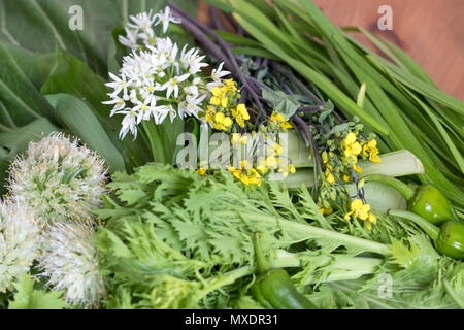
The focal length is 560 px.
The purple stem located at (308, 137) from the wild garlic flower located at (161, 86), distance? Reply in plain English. As the crow flies, the purple stem located at (308, 137) to the wild garlic flower located at (161, 86) is 8.1 cm.
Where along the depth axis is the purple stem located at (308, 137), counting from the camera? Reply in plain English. Relative to the camera, the purple stem located at (308, 137) sits at a depth of 29.6 cm.
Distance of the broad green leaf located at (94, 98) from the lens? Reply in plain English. From where the picture was taken, the broad green leaf located at (94, 98) is about 33.1 cm away.
